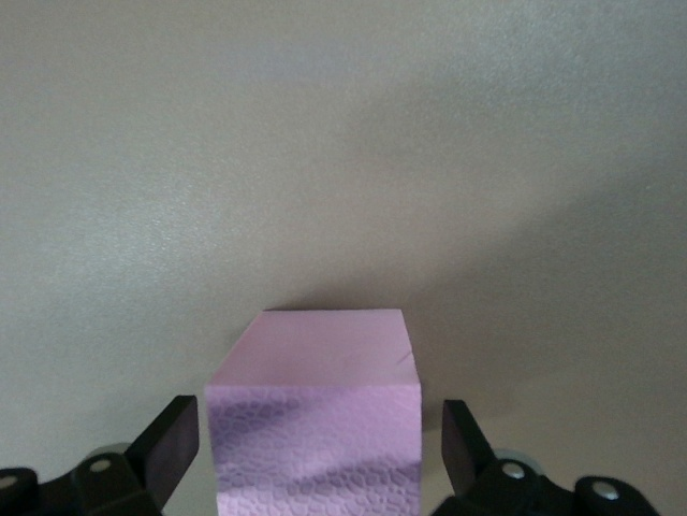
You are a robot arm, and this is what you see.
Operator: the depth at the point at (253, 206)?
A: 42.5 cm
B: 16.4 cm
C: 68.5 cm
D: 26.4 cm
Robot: B
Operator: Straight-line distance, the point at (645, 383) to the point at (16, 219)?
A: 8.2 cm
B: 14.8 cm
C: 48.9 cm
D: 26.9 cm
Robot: D
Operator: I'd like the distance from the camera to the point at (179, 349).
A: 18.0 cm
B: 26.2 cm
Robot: A
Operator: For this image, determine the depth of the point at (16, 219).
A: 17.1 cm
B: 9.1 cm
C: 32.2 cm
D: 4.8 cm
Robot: A
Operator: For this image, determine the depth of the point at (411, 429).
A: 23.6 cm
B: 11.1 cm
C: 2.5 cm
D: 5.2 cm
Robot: B
